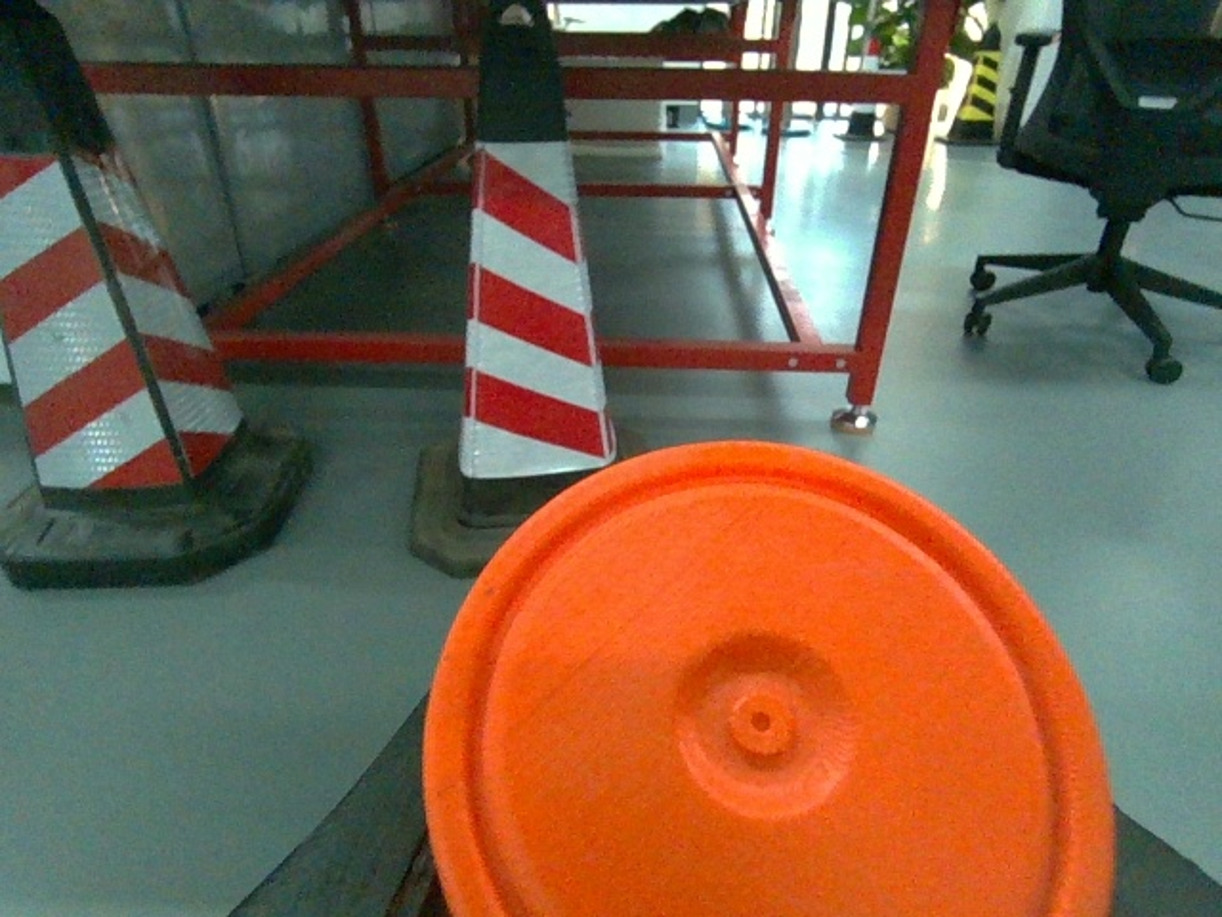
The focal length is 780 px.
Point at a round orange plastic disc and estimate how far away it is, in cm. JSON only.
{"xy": [745, 686], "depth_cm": 6.3}
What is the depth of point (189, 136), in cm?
156.8
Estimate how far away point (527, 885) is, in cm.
6.1
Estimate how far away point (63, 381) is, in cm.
92.9
